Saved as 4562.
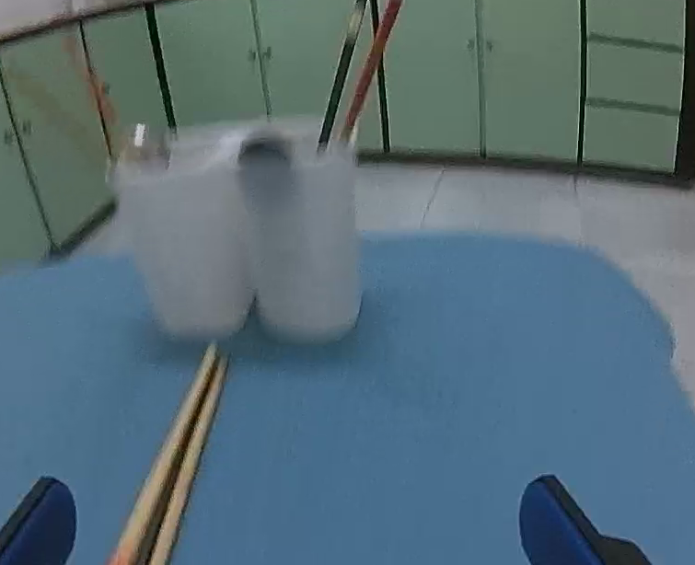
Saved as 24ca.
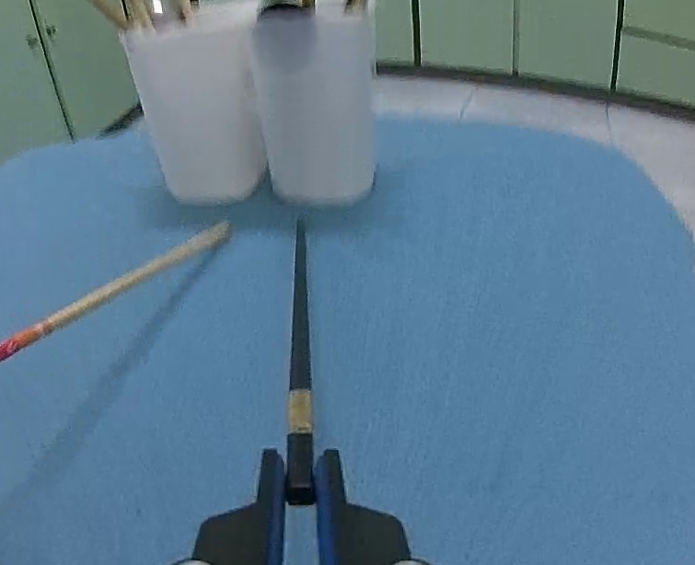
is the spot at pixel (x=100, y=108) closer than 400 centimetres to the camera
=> yep
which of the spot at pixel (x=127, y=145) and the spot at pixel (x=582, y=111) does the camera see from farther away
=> That would be the spot at pixel (x=582, y=111).
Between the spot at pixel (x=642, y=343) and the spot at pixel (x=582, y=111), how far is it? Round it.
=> About 170 centimetres apart.
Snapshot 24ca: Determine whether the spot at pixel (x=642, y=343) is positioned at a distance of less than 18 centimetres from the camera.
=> nope
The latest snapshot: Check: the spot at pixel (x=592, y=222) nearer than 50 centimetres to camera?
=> yep
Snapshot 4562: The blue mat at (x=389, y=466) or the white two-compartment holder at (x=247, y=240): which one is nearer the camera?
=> The blue mat is closer to the camera.
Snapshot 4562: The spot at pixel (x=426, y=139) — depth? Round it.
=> Approximately 202 centimetres.
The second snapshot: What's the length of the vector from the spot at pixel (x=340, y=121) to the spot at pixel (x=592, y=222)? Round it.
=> 17 centimetres or so.
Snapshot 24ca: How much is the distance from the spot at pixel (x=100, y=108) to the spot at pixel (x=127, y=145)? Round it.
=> About 145 centimetres, straight-line.
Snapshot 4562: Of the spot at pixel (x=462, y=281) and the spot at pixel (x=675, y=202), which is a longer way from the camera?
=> It's the spot at pixel (x=675, y=202).
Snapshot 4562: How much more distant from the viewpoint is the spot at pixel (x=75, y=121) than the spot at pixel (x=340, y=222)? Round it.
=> Approximately 137 centimetres.
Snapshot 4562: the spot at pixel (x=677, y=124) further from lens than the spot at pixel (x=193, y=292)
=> yep
